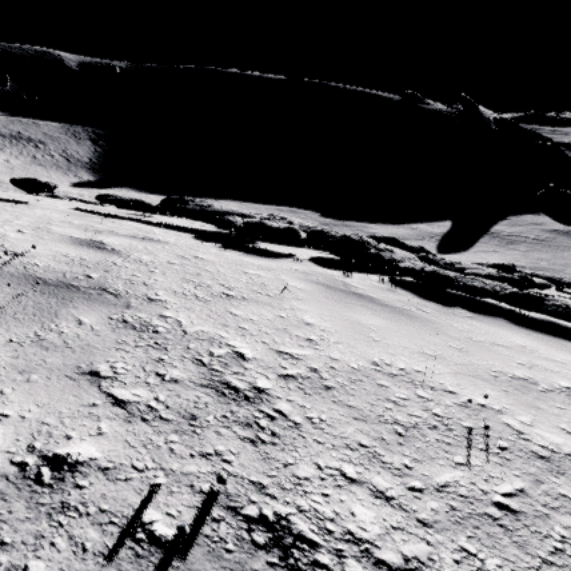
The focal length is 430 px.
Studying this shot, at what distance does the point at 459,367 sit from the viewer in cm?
284

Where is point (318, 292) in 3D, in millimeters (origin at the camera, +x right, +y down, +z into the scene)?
(264, 52, 3816)

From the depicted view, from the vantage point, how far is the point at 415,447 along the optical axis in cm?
191

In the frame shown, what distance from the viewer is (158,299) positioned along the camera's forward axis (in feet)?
8.86

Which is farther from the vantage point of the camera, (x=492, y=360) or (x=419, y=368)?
(x=492, y=360)

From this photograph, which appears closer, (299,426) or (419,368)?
(299,426)

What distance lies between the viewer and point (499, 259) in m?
45.0

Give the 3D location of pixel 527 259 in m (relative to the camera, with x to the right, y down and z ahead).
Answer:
(23.78, -2.84, 45.70)

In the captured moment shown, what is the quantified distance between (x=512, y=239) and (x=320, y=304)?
2251 inches

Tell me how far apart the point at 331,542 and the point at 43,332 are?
1.54 meters

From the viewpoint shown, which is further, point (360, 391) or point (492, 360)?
point (492, 360)

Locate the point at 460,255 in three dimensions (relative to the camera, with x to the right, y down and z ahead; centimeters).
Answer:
(1760, -328, 4598)

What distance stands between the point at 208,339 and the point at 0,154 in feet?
240

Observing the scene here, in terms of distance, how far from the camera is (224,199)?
6207 cm

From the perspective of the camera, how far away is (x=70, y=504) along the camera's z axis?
120cm

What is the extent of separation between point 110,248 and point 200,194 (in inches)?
2515

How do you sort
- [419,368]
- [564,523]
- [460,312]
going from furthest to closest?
[460,312], [419,368], [564,523]

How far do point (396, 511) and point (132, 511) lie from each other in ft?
2.80

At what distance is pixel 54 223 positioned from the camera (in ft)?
14.4

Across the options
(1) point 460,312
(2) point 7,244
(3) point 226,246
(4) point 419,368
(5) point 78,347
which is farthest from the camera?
(3) point 226,246

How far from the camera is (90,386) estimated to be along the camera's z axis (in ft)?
5.59

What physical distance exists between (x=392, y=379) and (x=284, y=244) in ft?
18.8

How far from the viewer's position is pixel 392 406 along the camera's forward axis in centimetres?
218
